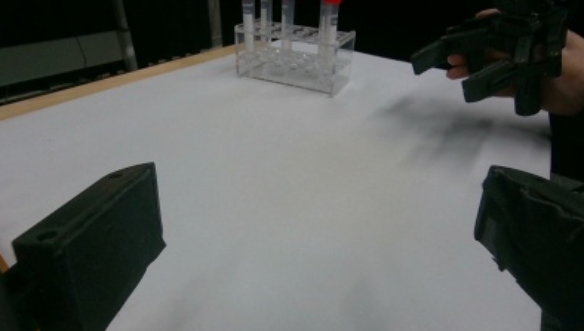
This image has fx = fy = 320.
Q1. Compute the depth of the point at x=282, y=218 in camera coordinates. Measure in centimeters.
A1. Its depth is about 24.4 centimeters.

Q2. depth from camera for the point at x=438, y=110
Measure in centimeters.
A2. It's about 42.2 centimeters away.

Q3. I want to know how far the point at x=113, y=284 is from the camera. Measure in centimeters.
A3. It's about 6.7 centimeters away.

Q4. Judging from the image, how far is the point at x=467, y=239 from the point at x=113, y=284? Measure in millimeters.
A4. Roughly 234 millimeters in a straight line.

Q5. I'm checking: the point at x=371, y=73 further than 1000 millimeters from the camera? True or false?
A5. false

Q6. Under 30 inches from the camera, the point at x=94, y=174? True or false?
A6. true

